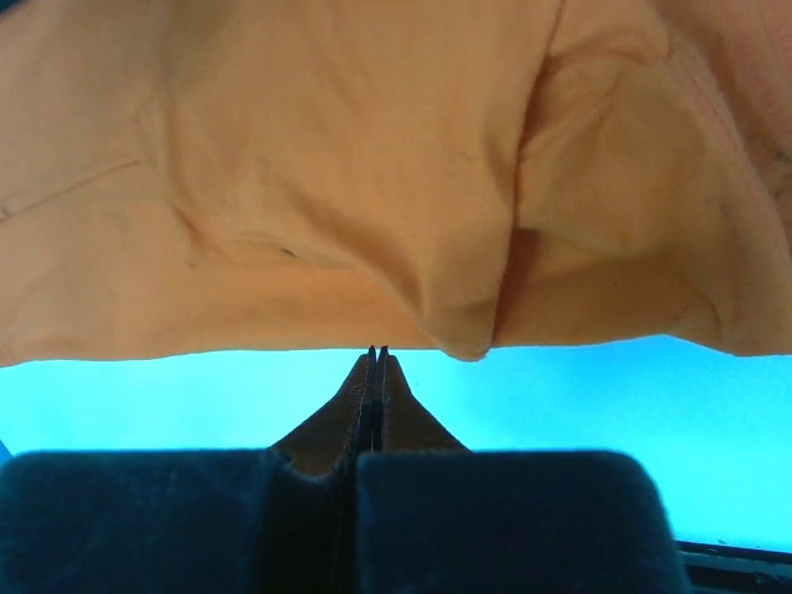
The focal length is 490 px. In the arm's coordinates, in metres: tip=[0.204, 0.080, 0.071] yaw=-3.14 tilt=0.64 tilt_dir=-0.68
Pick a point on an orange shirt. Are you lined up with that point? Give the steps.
Orange shirt: pixel (463, 178)
Spot straight below the gripper: (432, 313)
Error right in the picture ~ 0.008 m
Error up in the picture ~ 0.049 m
Picture right, in the arm's axes = (cos(yaw), sin(yaw)) = (cos(-3.14), sin(-3.14)) = (-1.000, -0.002)
Picture up, in the arm's axes = (-sin(yaw), cos(yaw)) = (0.002, -1.000)
Move = error right * picture right + error up * picture up = 0.008 * (-1.000, -0.002) + 0.049 * (0.002, -1.000) = (-0.008, -0.049) m
New position = tip + move = (0.204, 0.080) + (-0.008, -0.049) = (0.196, 0.031) m
Length of the move = sqrt((-0.008)**2 + (-0.049)**2) = 0.050 m
Lined up (within 0.02 m)? 0.050 >= 0.02, so no
